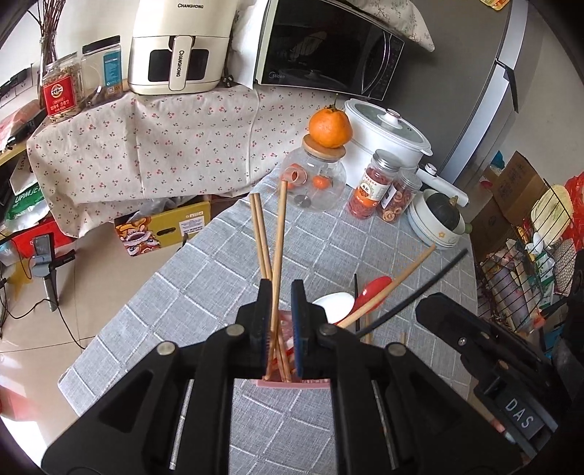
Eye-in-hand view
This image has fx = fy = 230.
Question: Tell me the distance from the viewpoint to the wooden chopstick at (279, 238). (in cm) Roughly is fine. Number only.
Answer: 17

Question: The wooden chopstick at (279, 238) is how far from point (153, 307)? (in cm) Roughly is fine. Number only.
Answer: 23

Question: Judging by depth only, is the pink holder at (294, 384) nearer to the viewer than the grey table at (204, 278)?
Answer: yes

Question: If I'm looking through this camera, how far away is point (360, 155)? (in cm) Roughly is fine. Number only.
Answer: 45

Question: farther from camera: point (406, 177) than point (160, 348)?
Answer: yes

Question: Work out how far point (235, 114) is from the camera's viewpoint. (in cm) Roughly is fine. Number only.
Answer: 48

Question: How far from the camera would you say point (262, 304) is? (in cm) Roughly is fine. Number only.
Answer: 9

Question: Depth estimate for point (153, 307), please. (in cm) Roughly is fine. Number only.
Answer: 26

